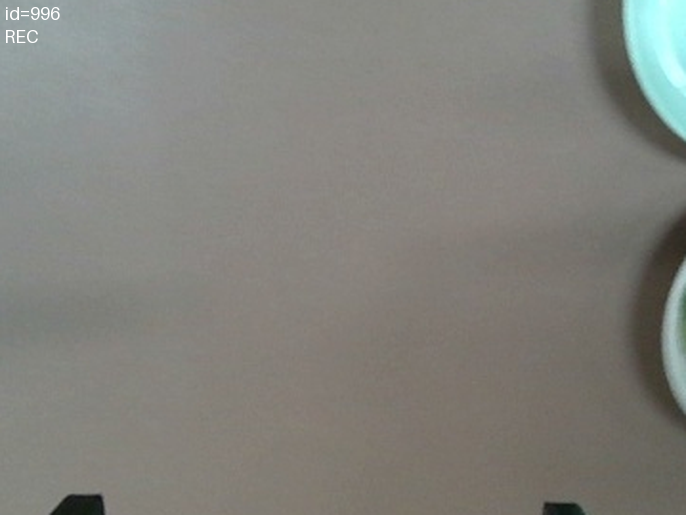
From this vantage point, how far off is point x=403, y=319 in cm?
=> 48
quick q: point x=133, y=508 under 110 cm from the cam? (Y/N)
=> Y.
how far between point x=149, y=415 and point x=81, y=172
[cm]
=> 17
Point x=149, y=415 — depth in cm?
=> 51
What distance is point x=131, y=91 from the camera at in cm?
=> 44
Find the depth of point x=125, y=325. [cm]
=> 49
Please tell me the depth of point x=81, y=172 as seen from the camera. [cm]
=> 46
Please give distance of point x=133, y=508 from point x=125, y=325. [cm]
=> 14
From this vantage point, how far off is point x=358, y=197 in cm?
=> 46
